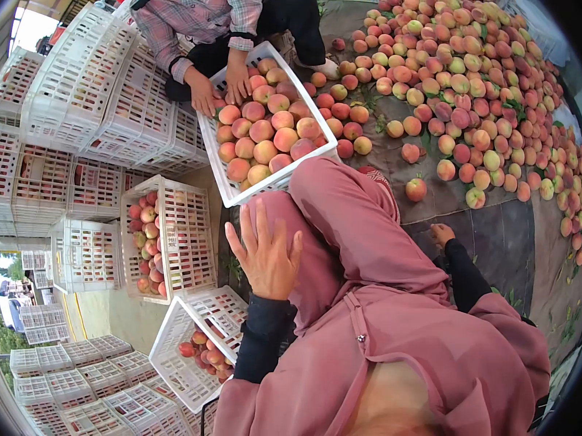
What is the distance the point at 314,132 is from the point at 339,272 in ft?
1.232

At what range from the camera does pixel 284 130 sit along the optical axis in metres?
0.590

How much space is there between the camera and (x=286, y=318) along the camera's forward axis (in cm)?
36.7

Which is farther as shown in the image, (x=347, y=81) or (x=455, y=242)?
(x=347, y=81)

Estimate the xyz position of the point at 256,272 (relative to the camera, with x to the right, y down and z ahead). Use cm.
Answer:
(-5.1, 8.3, 33.0)

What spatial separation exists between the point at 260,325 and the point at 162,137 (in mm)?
763

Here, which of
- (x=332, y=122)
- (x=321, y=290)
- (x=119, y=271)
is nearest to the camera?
(x=321, y=290)

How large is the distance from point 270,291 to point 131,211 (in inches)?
34.37

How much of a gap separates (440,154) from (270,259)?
0.727 metres

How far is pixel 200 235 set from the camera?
923mm

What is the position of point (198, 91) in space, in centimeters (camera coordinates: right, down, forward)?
(-30.5, -42.7, 61.4)

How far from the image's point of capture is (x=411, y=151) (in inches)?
25.58

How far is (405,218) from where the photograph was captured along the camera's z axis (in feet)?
2.268

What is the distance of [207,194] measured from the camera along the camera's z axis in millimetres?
1015

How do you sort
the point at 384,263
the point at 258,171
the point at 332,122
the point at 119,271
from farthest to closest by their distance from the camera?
the point at 119,271
the point at 332,122
the point at 258,171
the point at 384,263

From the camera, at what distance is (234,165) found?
63.3cm

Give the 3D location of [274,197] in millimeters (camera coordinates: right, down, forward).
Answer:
(-30, -38, 409)

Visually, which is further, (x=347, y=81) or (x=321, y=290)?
(x=347, y=81)

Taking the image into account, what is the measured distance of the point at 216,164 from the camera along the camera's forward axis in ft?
2.085

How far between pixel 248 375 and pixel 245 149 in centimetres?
57.9

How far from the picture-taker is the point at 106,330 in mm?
1349

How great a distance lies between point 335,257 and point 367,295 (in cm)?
11.3
